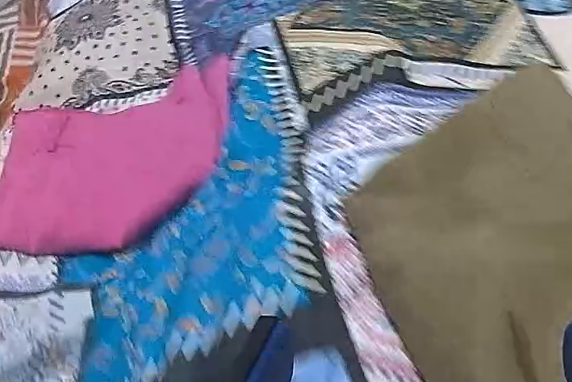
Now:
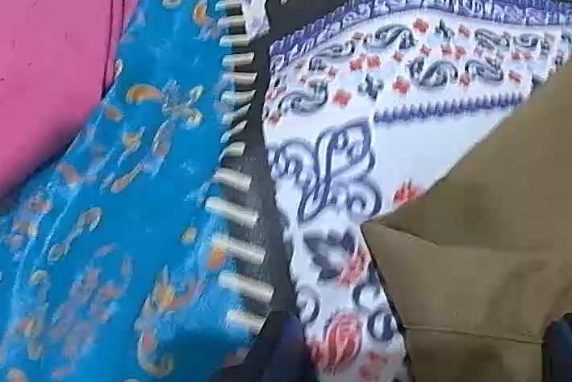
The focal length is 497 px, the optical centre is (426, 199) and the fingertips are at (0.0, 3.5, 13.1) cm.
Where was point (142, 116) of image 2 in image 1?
[239, 178]
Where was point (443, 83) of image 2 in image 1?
[392, 137]
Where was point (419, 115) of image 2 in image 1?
[379, 151]
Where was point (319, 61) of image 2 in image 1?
[331, 134]
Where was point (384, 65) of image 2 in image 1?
[360, 131]
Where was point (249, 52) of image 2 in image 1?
[299, 139]
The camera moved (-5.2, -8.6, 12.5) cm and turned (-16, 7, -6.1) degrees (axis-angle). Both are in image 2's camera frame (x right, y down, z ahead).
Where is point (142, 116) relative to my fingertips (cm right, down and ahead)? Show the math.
Match in image 1: (239, 178)
Lens distortion: noticeable, but triangulation still works here
Without the rotation = (239, 178) rotated by (16, -7, 6.1) degrees = (163, 2)
Disparity in y = 2 - 116 = -114 px
Pixels from centre = 2 - 199 = -197 px
Depth = (focal length * move down - pixels from centre * move ahead) / disparity = (497 * (-8.6) - (-197) * 12.5) / (-114) = (-4274.2 - (-2462.5)) / (-114) = -1811.7 / (-114) = 15.9 cm
Right of the camera ≈ -10.4 cm
Down from the camera ≈ -3.0 cm
From the fingertips = (right, down, depth) - fingertips = (-10.4, -3.0, 15.9) - (0.0, 3.5, 13.1) = (-10.4, -6.5, 2.8) cm
Would the fingertips close on that exact spot? no
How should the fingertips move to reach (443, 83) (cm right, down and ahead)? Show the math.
Match in image 1: (392, 137)
Lens distortion: small
Without the rotation = (392, 137) rotated by (16, -7, 6.1) degrees = (340, -22)
Disparity in y = -22 - 83 = -105 px
Pixels from centre = -22 - 199 = -221 px
Depth = (focal length * move down - pixels from centre * move ahead) / disparity = (497 * (-8.6) - (-221) * 12.5) / (-105) = (-4274.2 - (-2762.5)) / (-105) = -1511.7 / (-105) = 14.4 cm
Right of the camera = (x - centre x) * depth / focal length = (443 - 426) * 14.4 / 497 = 0.5 cm
Down from the camera = (y - centre y) * depth / focal length = (83 - 199) * 14.4 / 497 = -3.4 cm
From the fingertips = (right, down, depth) - fingertips = (0.5, -3.4, 14.4) - (0.0, 3.5, 13.1) = (0.5, -6.9, 1.3) cm
Would the fingertips close on that exact spot? no
